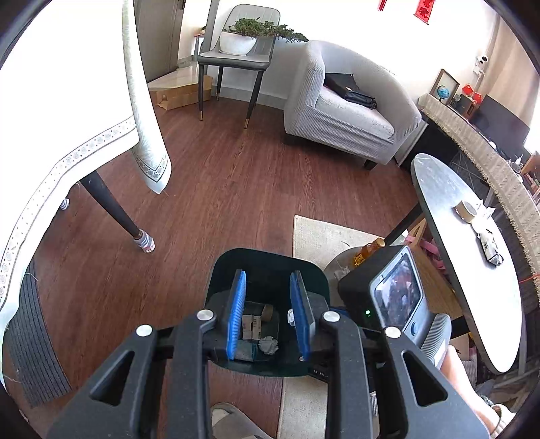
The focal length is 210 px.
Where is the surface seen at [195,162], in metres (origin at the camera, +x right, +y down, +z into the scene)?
(-0.341, -0.287, 0.901)

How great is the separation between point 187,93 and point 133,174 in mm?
900

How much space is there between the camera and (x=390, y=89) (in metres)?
0.911

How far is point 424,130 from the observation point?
44.25 inches

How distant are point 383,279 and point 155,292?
2.020 ft

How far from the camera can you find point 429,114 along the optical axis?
108.6 centimetres

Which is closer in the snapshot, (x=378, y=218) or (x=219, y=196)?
(x=219, y=196)

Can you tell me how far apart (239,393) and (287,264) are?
1.315ft

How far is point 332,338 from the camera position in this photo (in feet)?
0.227

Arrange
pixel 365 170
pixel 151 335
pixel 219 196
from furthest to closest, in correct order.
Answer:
pixel 365 170
pixel 219 196
pixel 151 335

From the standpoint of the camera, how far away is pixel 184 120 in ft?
3.659

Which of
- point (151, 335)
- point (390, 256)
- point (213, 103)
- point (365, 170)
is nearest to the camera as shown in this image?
point (151, 335)

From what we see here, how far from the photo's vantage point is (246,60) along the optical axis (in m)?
0.852

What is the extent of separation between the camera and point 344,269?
0.579 m

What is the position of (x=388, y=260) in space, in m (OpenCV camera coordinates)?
(0.093, 0.028, 0.139)

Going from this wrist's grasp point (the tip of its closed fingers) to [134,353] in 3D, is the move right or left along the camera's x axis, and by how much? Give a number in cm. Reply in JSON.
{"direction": "left", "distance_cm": 4.8}

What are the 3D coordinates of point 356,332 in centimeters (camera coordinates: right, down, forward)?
(3.4, 4.1, 6.6)

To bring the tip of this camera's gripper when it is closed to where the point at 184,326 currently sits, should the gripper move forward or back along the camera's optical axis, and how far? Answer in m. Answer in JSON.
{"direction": "back", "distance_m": 0.059}

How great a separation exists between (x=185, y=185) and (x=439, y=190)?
0.843 m

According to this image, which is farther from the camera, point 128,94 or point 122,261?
point 122,261

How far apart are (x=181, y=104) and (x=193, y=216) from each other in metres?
1.017

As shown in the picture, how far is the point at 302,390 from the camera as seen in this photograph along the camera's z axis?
1.491 ft

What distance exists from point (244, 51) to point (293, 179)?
849 millimetres

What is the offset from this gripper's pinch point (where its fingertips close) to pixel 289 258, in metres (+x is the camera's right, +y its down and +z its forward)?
(0.040, 0.031, 0.261)

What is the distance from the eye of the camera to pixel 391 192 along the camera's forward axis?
1.159 m

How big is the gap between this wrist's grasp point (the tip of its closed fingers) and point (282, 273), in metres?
0.319

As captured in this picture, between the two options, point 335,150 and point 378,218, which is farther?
point 335,150
